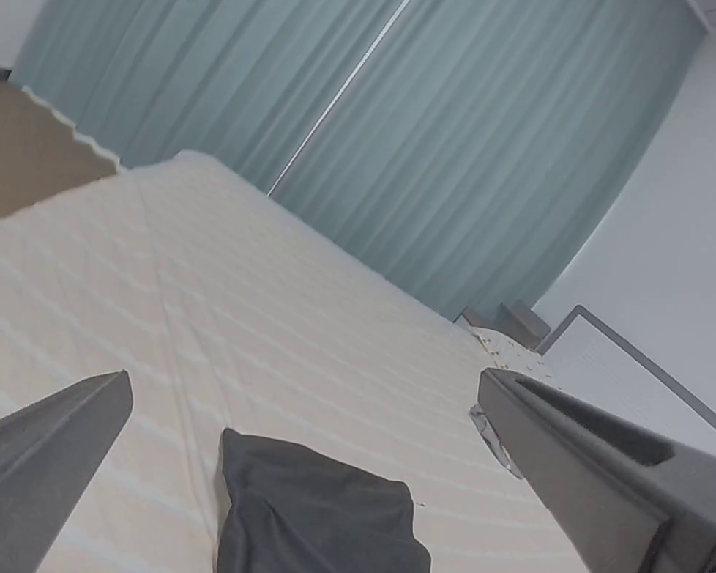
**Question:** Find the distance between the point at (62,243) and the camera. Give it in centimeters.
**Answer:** 47.3 cm

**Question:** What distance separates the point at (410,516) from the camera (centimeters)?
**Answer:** 56.3 cm

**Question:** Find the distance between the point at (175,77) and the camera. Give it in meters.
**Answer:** 1.515 m

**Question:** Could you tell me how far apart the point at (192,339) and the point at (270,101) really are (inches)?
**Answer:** 57.2 in

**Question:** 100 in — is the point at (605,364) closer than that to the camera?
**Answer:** Yep

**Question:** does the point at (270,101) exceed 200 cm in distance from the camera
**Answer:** Nope

